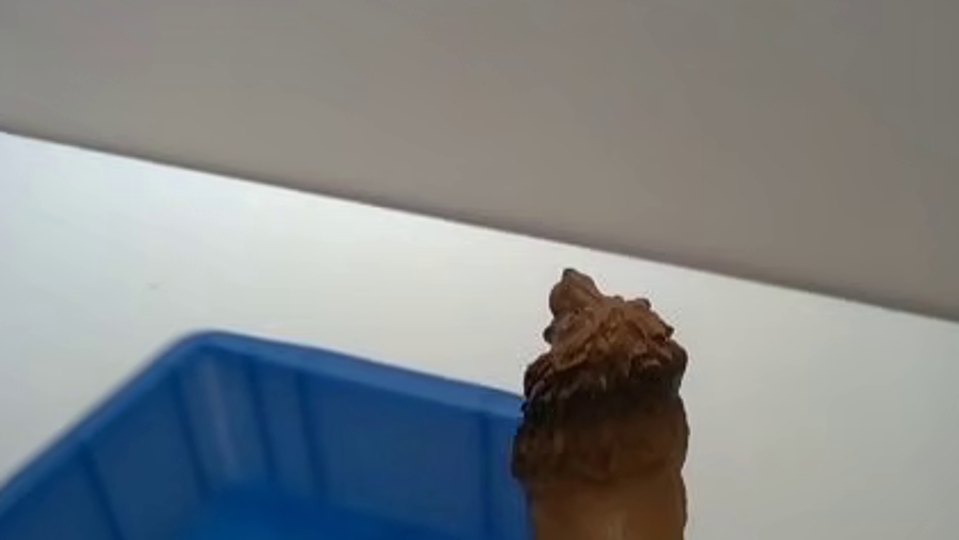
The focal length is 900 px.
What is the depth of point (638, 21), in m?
0.48
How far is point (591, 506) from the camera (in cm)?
16.4
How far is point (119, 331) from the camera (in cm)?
46.1
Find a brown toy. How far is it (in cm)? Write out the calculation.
Location: (602, 431)
Endpoints: (535, 532), (683, 534)
Span in pixels = sqrt((683 - 535)**2 + (534 - 532)**2) = 148 px
Real span ~ 2.8 cm
Depth = focal length * real span / span in pixels = 900 * 2.8 / 148 = 17.0 cm
